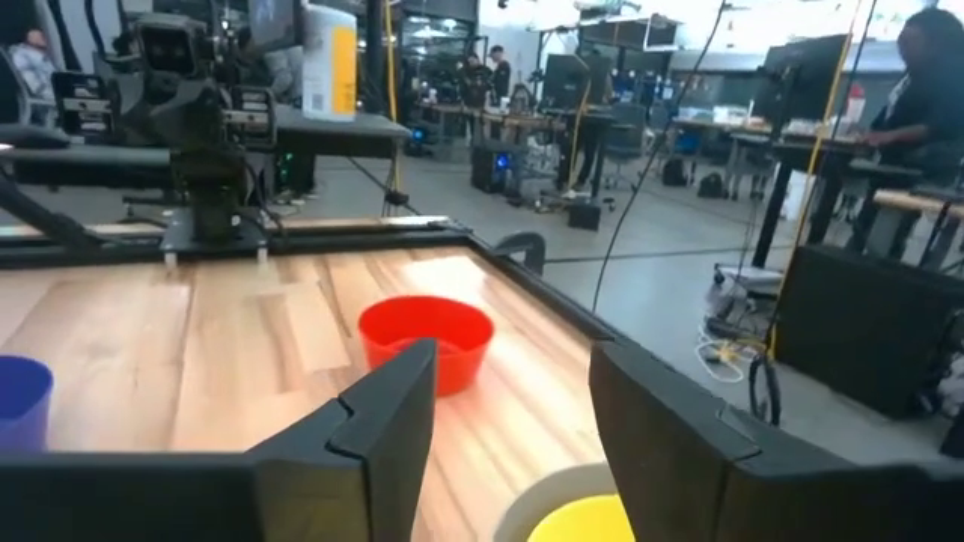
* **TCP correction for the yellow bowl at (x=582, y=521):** 4.5 cm right and 15.9 cm down
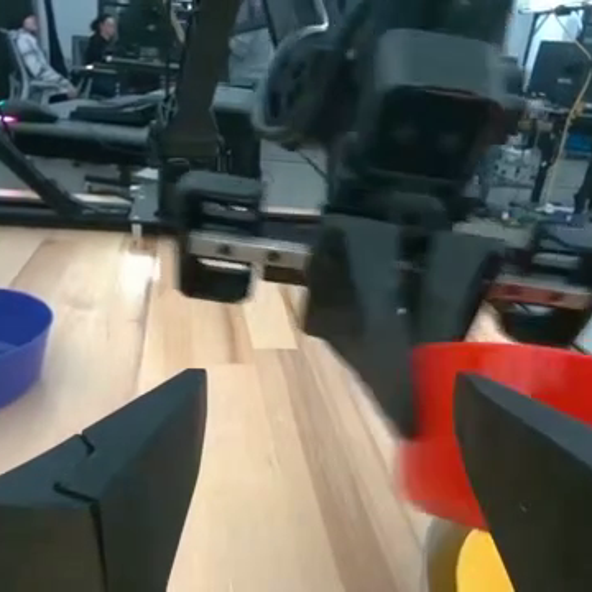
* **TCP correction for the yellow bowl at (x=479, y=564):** 7.9 cm right and 15.1 cm down
